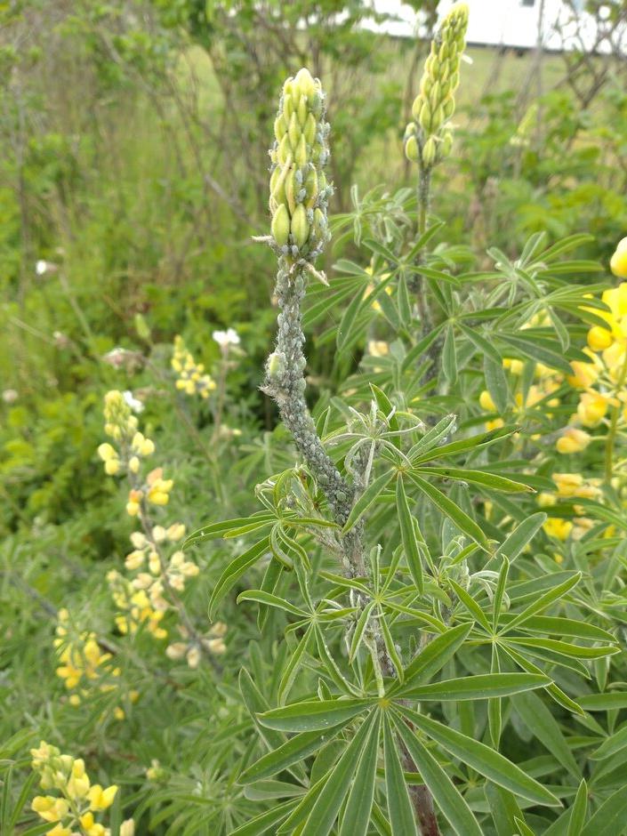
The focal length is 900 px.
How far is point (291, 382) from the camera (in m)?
0.219
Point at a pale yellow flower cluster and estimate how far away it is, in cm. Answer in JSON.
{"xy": [84, 663], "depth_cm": 49.0}
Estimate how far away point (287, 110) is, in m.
0.211
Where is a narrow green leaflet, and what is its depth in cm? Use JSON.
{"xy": [483, 759], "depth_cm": 23.4}
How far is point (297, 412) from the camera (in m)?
0.222
